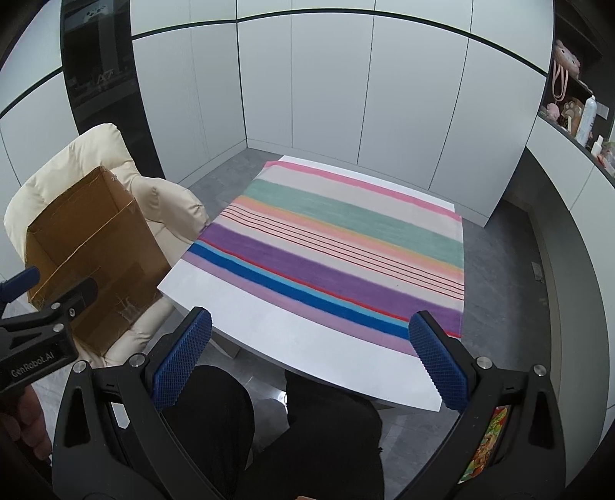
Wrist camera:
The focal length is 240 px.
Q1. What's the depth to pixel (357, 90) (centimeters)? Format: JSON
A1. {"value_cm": 105.9}

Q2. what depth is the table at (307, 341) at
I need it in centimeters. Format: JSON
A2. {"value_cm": 34.0}

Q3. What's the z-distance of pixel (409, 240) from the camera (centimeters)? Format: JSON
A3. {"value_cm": 48.1}

